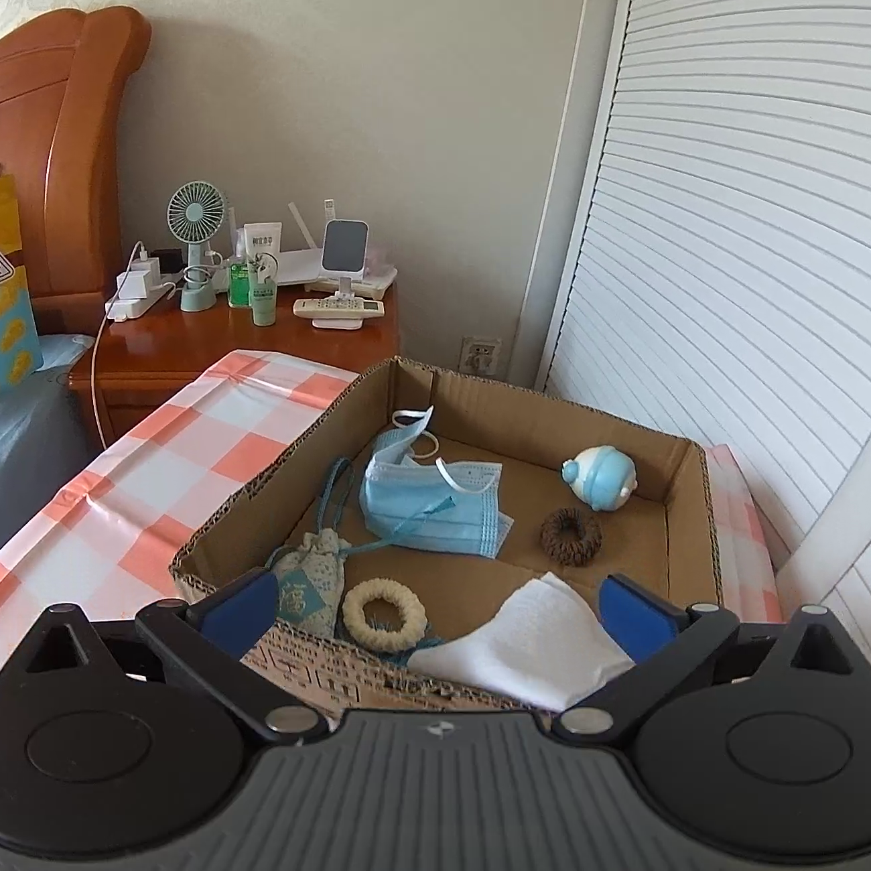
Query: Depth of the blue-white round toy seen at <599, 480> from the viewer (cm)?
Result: 34.0 cm.
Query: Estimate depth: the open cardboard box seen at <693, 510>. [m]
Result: 0.308 m.
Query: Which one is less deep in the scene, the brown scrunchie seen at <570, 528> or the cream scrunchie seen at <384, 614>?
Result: The cream scrunchie.
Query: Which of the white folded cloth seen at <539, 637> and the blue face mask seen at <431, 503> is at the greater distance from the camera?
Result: The blue face mask.
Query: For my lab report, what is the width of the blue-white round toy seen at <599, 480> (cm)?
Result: 4.9 cm.
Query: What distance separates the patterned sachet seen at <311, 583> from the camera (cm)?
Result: 25.3 cm.
